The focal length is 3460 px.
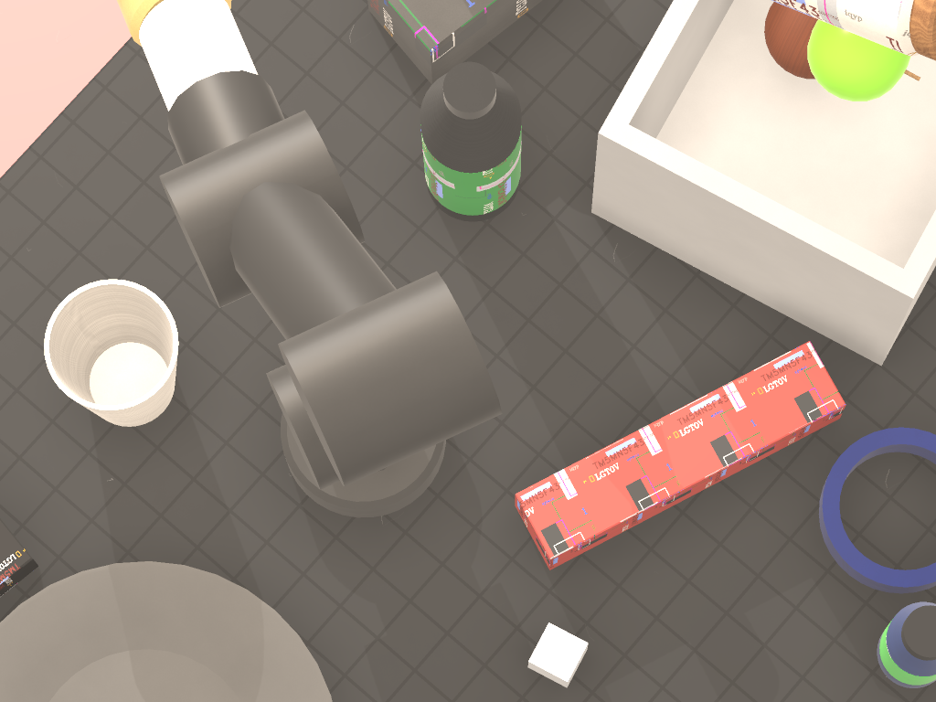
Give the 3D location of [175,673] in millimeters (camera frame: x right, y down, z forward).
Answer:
(-174, 191, 2054)

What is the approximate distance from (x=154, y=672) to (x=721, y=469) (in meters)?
0.36

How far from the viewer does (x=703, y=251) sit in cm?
206.8

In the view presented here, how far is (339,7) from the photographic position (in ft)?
7.05

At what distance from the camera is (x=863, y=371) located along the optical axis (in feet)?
6.87

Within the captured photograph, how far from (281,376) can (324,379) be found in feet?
1.26

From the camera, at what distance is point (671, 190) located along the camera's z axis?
6.505 ft

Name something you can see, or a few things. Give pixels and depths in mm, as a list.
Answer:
- bottle [472,143]: 1980 mm
- cup [114,351]: 2098 mm

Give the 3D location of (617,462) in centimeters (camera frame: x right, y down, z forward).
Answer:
(8.8, 6.6, 204.2)

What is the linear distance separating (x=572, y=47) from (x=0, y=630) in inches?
19.73

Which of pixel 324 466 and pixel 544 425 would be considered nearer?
pixel 324 466

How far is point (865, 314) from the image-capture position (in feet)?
6.59

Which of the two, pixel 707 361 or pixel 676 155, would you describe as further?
pixel 707 361

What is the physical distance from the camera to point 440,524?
6.811 ft

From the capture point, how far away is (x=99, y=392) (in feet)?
6.87

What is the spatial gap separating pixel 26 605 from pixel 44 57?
3.626 feet

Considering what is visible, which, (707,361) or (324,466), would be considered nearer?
(324,466)

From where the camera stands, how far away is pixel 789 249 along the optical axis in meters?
1.97
